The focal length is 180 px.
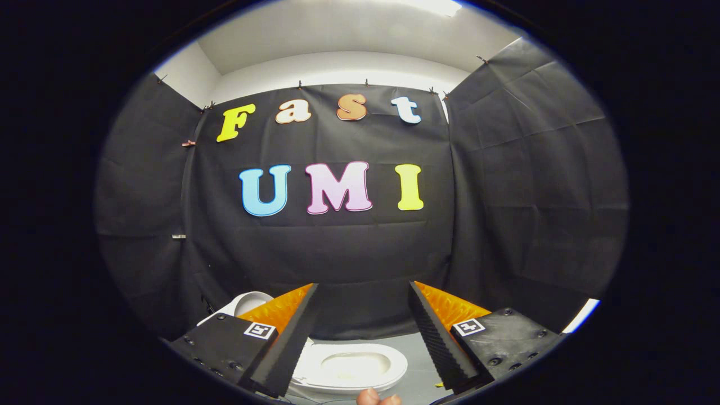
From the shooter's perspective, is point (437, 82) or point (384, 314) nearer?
point (384, 314)

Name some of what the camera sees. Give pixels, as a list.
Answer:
- white toilet [349, 368]

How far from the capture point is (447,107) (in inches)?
45.79

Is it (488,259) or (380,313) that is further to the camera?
(380,313)

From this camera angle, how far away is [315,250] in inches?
38.78

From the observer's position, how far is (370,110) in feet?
3.495

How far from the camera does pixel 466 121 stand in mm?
1001

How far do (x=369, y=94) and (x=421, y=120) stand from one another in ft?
1.408

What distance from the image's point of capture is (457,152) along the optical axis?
3.713 ft

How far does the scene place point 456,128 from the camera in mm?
1097

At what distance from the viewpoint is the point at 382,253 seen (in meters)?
1.046

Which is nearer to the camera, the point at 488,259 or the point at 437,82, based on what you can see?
the point at 488,259

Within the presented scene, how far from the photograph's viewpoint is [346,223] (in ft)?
3.331

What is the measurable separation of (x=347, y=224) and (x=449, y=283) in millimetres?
904

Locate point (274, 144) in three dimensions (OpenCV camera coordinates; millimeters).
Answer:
(-561, -434, 963)

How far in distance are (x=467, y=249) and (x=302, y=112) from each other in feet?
4.878

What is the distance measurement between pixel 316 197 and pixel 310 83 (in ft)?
3.455

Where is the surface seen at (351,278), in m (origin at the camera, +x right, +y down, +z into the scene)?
(-0.085, 0.514, 1.022)
